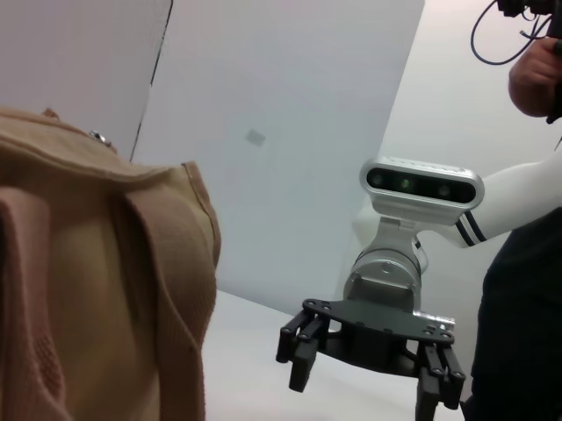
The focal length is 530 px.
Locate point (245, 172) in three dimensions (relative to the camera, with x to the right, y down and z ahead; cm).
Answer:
(-5.6, -7.7, 101.0)

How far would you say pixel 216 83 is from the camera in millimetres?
1005

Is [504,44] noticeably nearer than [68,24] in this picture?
No

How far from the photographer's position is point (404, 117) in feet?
5.293

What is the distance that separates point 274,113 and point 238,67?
110 mm

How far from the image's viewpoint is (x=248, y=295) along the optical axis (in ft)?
3.318

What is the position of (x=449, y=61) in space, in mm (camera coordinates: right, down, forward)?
(509, -443, 1579)

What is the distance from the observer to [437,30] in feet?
5.140

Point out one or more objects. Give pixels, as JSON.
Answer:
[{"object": "bag", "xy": [89, 290]}]

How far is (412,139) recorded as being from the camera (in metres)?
1.619

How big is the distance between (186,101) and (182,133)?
0.062 m

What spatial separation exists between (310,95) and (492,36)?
0.853m

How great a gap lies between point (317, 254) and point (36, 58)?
0.560 metres

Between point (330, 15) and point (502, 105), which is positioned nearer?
point (330, 15)

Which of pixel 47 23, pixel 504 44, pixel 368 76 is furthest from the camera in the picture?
pixel 504 44

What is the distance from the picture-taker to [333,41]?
38.06 inches

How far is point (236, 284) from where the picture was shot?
3.337ft

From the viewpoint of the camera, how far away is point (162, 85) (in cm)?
101.8
